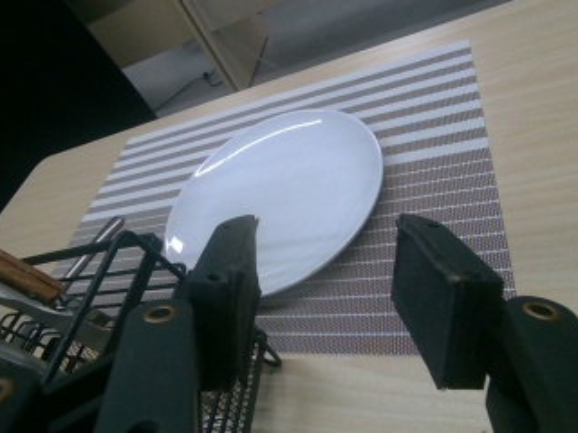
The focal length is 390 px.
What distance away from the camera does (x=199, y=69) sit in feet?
7.546

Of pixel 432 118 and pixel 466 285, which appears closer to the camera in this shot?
pixel 466 285

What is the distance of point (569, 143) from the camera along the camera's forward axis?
0.843 ft

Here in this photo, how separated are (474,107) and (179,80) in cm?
228.5

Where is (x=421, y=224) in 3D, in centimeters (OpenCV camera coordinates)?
(3.1, 0.2, 9.1)

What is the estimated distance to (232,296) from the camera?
7.4 cm

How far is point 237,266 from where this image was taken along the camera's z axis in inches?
3.15

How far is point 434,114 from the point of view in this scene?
328mm

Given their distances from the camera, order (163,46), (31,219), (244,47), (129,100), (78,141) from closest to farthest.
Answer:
(31,219) → (78,141) → (129,100) → (163,46) → (244,47)

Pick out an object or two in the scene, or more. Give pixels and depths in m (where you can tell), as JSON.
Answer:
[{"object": "placemat", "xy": [439, 136], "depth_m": 0.310}, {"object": "wire basket", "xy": [116, 262]}, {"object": "white plate", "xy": [279, 193], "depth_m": 0.342}]

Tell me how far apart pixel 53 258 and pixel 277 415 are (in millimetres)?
153

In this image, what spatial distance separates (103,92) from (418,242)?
1.671 m

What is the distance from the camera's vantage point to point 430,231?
3.45 inches

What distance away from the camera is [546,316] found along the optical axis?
0.214ft

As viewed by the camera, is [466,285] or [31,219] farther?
[31,219]

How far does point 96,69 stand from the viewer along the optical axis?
146.7 cm

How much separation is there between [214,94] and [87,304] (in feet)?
6.683

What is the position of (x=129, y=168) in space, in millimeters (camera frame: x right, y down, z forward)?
(-208, -62, 509)
